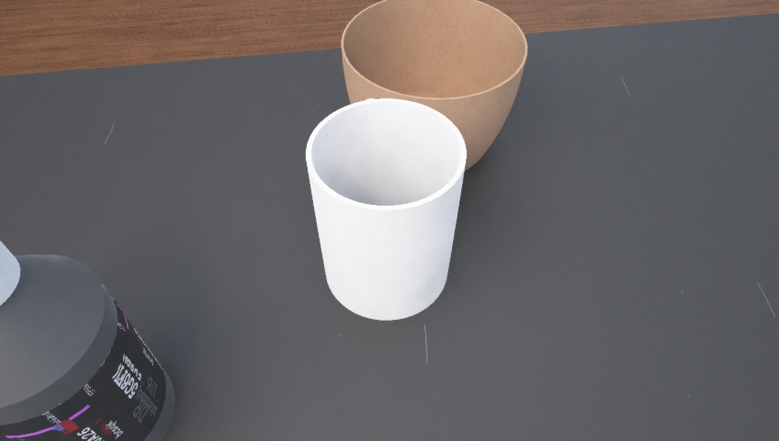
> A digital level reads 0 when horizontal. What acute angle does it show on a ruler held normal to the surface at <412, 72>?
16°.
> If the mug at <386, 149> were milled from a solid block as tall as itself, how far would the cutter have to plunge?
9.1 cm.
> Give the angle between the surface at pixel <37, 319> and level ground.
53°.
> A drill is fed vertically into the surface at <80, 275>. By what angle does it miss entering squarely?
53°.
